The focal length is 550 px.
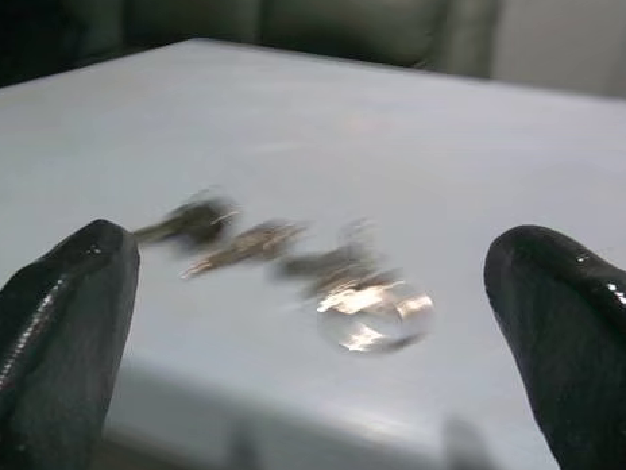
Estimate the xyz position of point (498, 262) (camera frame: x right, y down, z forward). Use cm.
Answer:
(3.4, 0.5, 10.3)

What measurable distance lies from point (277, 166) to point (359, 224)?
0.110 metres

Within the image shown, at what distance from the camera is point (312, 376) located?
8.28 inches

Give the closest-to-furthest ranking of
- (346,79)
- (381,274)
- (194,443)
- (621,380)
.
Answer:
(621,380) < (194,443) < (381,274) < (346,79)

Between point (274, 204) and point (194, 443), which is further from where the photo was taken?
point (274, 204)

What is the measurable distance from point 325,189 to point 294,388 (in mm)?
193

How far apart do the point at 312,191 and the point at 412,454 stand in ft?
0.703

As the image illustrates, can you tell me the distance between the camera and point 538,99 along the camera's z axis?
2.542 feet

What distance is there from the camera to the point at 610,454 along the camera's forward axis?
2.87 inches

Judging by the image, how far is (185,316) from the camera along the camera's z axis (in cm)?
23.2

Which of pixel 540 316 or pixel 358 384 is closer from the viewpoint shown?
pixel 540 316

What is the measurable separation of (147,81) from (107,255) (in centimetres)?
64.1

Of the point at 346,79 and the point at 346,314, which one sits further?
the point at 346,79

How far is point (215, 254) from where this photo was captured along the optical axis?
0.276 meters

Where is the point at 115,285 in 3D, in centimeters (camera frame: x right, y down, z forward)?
(-3.1, 0.8, 8.5)

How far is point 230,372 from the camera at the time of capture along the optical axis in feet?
0.676

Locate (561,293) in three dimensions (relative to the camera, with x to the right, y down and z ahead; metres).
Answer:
(0.036, 0.008, 0.082)

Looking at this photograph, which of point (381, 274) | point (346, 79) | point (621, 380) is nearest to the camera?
point (621, 380)

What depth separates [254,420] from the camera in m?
0.190

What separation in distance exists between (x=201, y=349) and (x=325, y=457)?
0.209ft

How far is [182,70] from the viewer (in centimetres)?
73.7

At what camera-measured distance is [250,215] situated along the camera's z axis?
0.322 m
